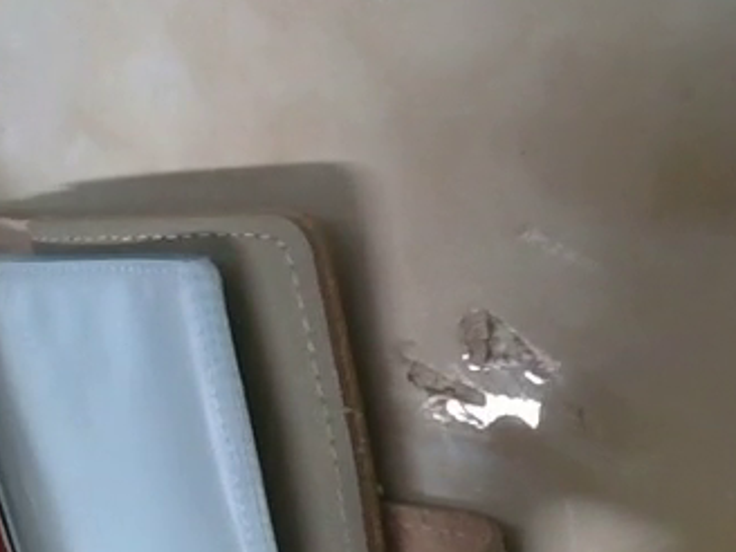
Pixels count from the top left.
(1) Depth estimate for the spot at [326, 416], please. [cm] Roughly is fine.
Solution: Approximately 11 cm.
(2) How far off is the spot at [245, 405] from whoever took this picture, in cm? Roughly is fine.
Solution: About 12 cm.
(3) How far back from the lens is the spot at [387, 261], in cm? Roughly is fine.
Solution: About 11 cm.
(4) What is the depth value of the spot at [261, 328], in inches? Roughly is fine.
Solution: That's 4 in.
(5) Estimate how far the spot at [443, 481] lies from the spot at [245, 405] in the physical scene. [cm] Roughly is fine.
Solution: ~3 cm
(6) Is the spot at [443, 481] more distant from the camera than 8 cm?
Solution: yes
